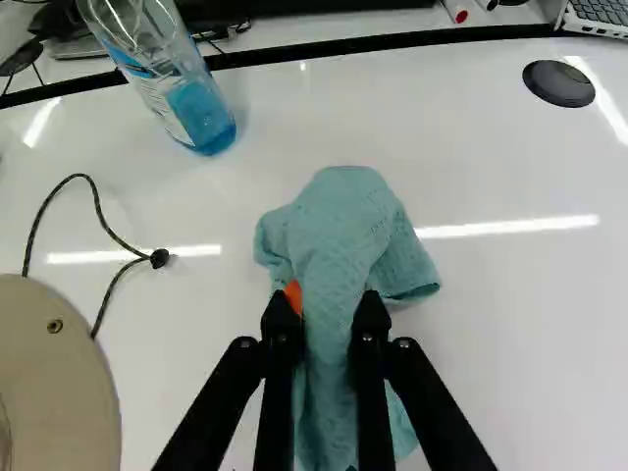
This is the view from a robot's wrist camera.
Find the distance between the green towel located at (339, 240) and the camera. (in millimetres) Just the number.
121

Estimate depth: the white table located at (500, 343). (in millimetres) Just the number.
188

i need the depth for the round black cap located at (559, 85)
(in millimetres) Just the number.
284

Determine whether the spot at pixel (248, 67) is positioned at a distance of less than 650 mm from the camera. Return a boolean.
true

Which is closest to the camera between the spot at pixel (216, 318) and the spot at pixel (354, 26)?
spot at pixel (216, 318)

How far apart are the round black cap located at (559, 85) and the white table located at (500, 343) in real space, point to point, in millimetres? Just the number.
334

